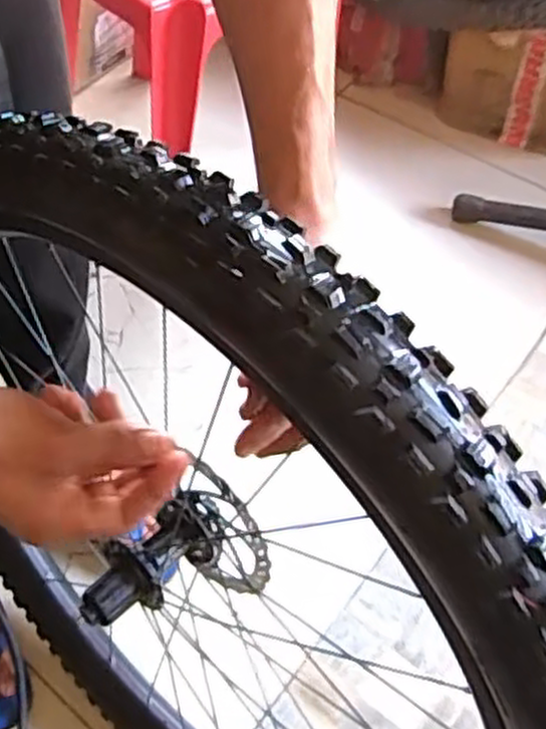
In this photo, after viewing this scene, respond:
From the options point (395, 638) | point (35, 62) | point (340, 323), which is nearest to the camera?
point (340, 323)

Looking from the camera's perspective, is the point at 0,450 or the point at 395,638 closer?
the point at 0,450

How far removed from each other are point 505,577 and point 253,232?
0.186 meters

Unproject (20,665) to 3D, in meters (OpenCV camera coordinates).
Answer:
(-0.294, 0.345, 0.898)

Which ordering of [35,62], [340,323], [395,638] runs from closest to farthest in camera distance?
[340,323]
[35,62]
[395,638]

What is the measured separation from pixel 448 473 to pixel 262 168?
0.199 m

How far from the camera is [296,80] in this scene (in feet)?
1.382

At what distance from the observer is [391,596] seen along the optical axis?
101.2 centimetres

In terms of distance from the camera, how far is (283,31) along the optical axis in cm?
41.1

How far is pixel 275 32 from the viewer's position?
411 millimetres

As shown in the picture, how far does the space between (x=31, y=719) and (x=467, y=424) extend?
73.3cm

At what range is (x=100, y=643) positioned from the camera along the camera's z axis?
2.862 ft

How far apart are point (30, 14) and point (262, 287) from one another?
320 mm

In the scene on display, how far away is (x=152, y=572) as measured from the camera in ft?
2.058

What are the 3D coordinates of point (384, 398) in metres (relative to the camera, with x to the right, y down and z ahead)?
(0.046, 0.014, 0.355)

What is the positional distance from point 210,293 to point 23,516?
5.78 inches

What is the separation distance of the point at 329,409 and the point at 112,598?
33.4cm

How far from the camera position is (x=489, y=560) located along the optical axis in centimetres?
35.4

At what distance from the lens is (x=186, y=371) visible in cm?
122.1

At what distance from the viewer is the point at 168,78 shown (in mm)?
1085

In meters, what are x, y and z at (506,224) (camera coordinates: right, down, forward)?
(0.391, -0.245, 1.415)
